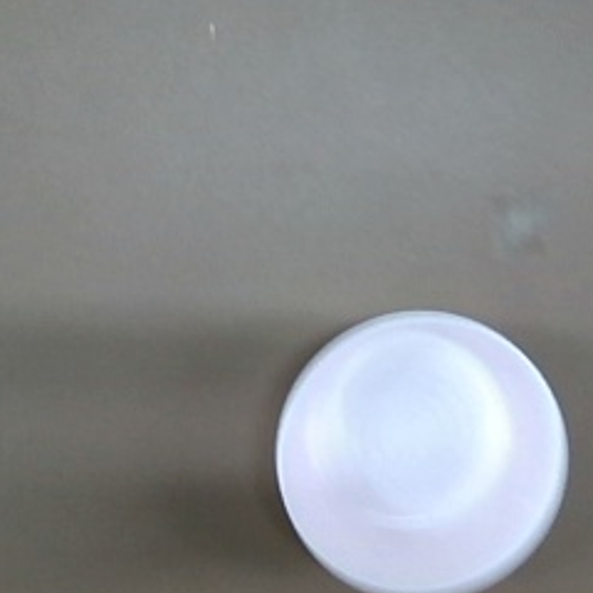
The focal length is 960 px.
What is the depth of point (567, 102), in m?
0.420
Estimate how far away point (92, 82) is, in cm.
41.0
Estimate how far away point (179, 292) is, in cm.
42.2
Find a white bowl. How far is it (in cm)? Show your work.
Pixel: (421, 441)
Edge pixels: (277, 457), (567, 457)
Span in pixels = 567 - 277 = 290 px
Real span: about 12.5 cm
Distance from the camera = focal length * real span / span in pixels = 960 * 12.5 / 290 = 41.4 cm
